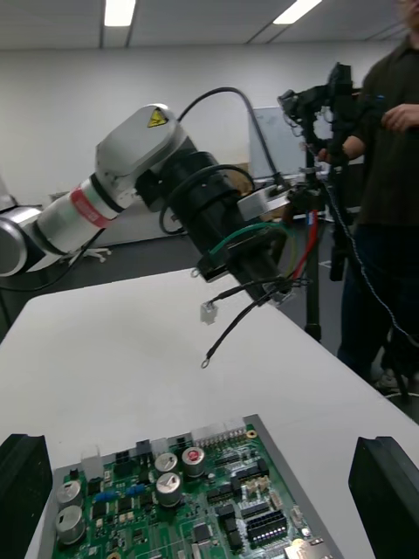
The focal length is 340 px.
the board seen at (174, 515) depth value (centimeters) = 24.6
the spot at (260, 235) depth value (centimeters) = 40.9
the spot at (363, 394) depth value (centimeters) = 56.2
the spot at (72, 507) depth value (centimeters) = 24.1
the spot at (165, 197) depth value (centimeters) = 42.9
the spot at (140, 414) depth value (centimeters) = 56.9
